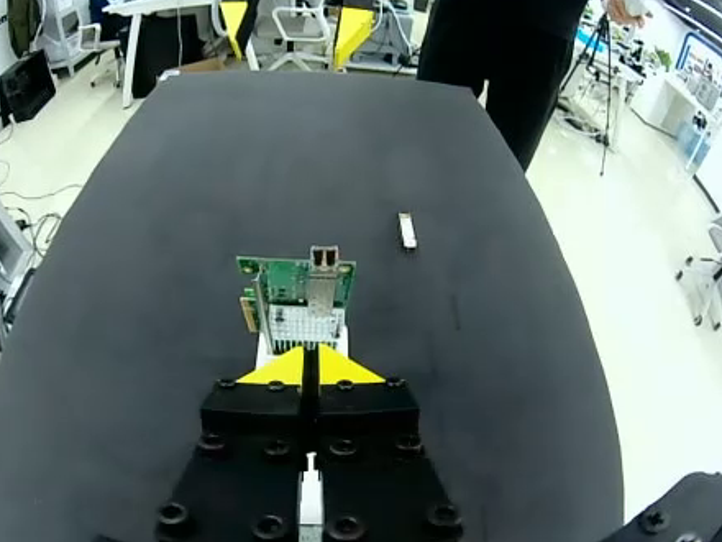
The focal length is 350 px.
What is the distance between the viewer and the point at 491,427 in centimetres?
27.4

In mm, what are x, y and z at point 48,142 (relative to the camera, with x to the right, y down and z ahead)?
(-2174, -827, 1557)

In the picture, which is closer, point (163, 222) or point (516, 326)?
point (516, 326)

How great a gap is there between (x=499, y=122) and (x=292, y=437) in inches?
39.41

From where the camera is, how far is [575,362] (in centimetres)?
31.5

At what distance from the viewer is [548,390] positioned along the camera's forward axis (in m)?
0.296

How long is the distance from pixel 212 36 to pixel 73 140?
129.6cm

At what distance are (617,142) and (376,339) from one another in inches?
123.47

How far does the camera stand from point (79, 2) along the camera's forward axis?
1.557 m

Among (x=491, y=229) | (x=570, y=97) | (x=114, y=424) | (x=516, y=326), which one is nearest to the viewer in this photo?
(x=114, y=424)

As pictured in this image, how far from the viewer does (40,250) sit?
1.112 m

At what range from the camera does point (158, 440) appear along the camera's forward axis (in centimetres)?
23.3

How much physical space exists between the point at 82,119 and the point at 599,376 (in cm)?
291.4

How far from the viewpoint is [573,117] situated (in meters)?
2.391

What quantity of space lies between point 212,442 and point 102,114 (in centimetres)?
269.5

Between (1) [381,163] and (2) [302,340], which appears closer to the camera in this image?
(2) [302,340]

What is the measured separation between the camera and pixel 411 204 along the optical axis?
0.422m

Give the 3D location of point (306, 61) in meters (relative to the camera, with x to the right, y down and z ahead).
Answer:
(-0.386, -1.555, 2.231)

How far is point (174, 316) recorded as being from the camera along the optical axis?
0.993 ft

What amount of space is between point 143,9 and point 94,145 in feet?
3.006

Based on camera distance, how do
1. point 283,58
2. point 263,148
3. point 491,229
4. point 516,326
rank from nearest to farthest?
point 516,326, point 491,229, point 263,148, point 283,58

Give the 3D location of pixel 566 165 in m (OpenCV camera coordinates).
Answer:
(1.411, -0.654, 1.969)

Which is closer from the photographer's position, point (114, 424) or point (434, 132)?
point (114, 424)
